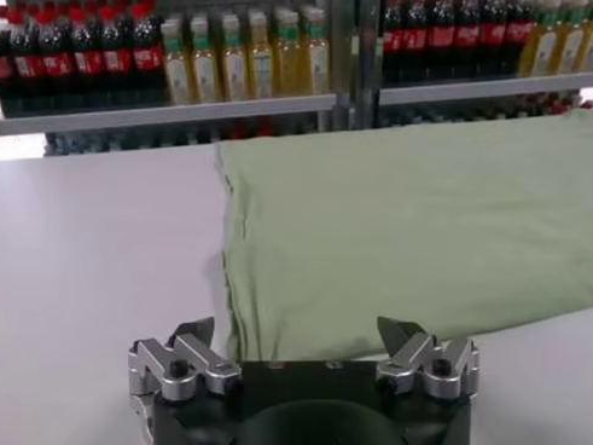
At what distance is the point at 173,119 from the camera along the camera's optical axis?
1.017 metres

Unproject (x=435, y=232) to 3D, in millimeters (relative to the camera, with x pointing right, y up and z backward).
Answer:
(120, -9, -354)

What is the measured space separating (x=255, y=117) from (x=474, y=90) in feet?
2.059

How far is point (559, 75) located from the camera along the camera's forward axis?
1.143 m

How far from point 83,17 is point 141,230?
32.47 inches

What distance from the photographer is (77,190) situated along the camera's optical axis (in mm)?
434

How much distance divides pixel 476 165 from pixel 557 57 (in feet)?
2.995

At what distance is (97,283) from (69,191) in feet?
0.610

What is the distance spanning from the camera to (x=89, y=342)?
0.248 meters

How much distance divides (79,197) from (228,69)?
68.6 cm

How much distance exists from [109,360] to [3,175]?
1.218 feet

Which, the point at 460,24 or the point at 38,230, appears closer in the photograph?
the point at 38,230

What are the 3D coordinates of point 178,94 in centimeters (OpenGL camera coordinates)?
(-30.4, 32.6, -100.9)

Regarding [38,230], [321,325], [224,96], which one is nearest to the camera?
[321,325]

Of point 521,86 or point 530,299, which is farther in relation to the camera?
point 521,86

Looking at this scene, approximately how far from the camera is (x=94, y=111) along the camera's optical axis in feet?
3.221

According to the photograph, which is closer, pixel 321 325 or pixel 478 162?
pixel 321 325

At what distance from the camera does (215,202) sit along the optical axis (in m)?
0.406

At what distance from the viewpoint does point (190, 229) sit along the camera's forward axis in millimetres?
363

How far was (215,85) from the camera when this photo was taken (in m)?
1.013

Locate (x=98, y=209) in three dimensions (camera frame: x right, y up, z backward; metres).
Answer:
(-0.203, 0.013, -0.397)

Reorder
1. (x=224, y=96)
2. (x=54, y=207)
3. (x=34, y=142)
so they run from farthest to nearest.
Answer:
1. (x=34, y=142)
2. (x=224, y=96)
3. (x=54, y=207)

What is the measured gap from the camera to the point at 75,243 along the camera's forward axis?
346 mm
